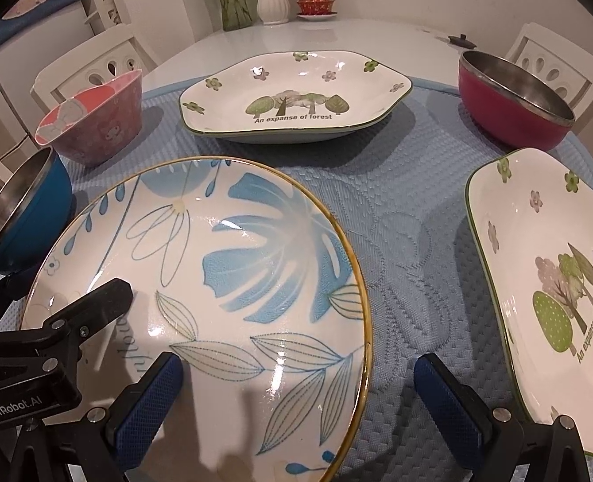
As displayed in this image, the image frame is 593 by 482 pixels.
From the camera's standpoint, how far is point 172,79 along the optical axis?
361mm

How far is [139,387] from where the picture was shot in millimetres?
70

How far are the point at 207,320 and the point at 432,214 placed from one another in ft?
0.428

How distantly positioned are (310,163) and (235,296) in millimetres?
99

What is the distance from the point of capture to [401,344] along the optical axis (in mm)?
103

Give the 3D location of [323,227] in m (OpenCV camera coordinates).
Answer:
(0.011, -0.006, 0.109)

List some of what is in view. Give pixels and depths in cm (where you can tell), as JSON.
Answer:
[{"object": "blue quilted mat", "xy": [404, 252], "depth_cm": 12.8}, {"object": "white table", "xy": [338, 35]}]

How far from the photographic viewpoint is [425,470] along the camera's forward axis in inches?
2.75

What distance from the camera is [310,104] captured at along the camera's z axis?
0.689 feet

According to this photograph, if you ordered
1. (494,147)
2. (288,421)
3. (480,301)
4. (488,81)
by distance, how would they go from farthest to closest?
(494,147) → (488,81) → (480,301) → (288,421)

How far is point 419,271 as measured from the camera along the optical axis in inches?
4.79

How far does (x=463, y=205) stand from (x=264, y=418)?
0.511 ft

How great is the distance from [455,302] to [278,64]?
0.269 m

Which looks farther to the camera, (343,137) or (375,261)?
(343,137)

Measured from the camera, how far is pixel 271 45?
0.395m

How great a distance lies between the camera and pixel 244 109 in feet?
0.717

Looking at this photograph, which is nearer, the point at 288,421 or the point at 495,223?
the point at 288,421

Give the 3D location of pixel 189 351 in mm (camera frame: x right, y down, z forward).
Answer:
(-46, 46, 104)
